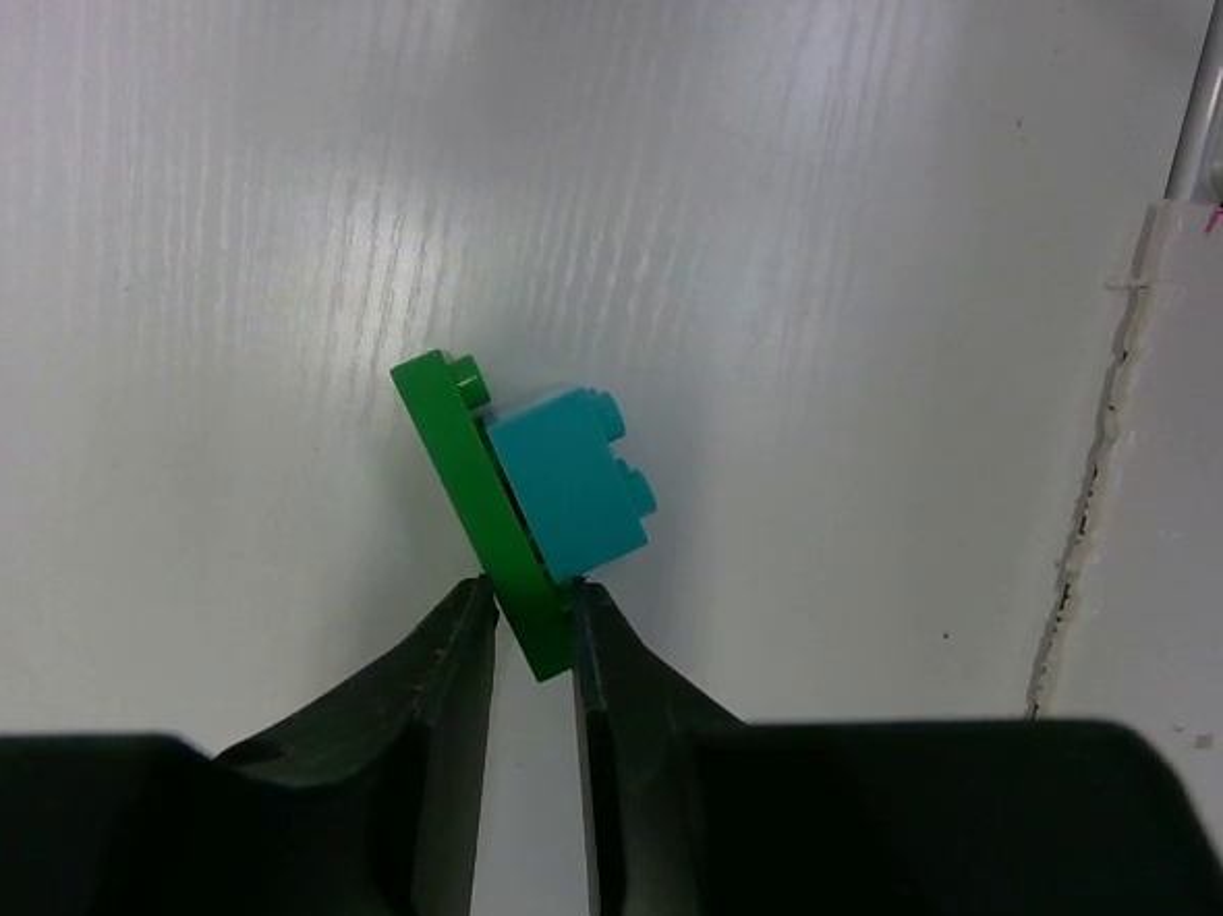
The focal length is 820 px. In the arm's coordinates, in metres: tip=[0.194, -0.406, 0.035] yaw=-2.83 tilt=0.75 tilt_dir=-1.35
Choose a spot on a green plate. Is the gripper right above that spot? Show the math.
Green plate: at (452, 461)
Spot straight below the gripper: (530, 596)
Error right in the picture ≈ -0.014 m
Error up in the picture ≈ 0.025 m
Picture right, in the arm's axes = (cos(yaw), sin(yaw)) = (cos(-2.83), sin(-2.83)) = (-0.952, -0.307)
Picture up, in the arm's axes = (-sin(yaw), cos(yaw)) = (0.307, -0.952)
Move = error right * picture right + error up * picture up = -0.014 * (-0.952, -0.307) + 0.025 * (0.307, -0.952) = (0.021, -0.020) m
Goal = tip + move = (0.194, -0.406) + (0.021, -0.020) = (0.215, -0.426) m
Distance to move = sqrt(0.021^2 + (-0.020)^2) = 0.029 m
Lined up (within 0.02 m)? 0.029 >= 0.02, so no
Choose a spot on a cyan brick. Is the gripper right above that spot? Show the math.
Cyan brick: at (571, 481)
Spot straight below the gripper: (530, 596)
Error right in the picture ≈ 0.008 m
Error up in the picture ≈ 0.022 m
Picture right, in the arm's axes = (cos(yaw), sin(yaw)) = (cos(-2.83), sin(-2.83)) = (-0.952, -0.307)
Picture up, in the arm's axes = (-sin(yaw), cos(yaw)) = (0.307, -0.952)
Move = error right * picture right + error up * picture up = 0.008 * (-0.952, -0.307) + 0.022 * (0.307, -0.952) = (-0.001, -0.023) m
Goal = tip + move = (0.194, -0.406) + (-0.001, -0.023) = (0.193, -0.429) m
Distance to move = sqrt((-0.001)^2 + (-0.023)^2) = 0.023 m
Lined up (within 0.02 m)? 0.023 >= 0.02, so no
